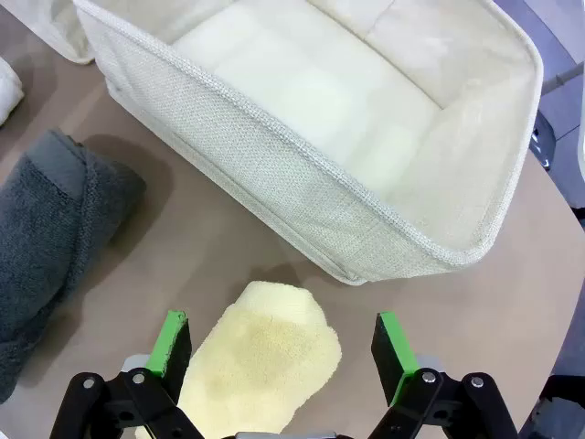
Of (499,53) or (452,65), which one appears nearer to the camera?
(499,53)

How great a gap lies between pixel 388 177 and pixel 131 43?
0.724ft

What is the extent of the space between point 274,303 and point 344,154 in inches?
5.71

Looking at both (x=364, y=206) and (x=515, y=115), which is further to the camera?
(x=515, y=115)

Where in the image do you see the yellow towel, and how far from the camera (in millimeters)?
(260,367), 174 millimeters

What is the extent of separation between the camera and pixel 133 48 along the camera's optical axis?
13.3 centimetres

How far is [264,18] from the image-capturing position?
0.271 m

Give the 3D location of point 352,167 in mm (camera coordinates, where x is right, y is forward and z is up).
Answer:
(49, 269, 49)

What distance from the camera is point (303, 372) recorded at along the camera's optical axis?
17.7 cm

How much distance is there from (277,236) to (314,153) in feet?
0.412

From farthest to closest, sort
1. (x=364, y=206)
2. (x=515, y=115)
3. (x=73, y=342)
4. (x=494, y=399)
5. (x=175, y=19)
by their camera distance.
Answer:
1. (x=175, y=19)
2. (x=73, y=342)
3. (x=515, y=115)
4. (x=364, y=206)
5. (x=494, y=399)

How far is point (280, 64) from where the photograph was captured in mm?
268

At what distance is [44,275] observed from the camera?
6.38 inches

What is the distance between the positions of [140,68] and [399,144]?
22.1cm

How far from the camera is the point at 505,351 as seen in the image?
11.34 inches

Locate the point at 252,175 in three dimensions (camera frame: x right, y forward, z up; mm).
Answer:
(-23, 187, 30)

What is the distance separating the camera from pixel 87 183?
16.5 cm

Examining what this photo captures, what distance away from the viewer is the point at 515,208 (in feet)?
1.018
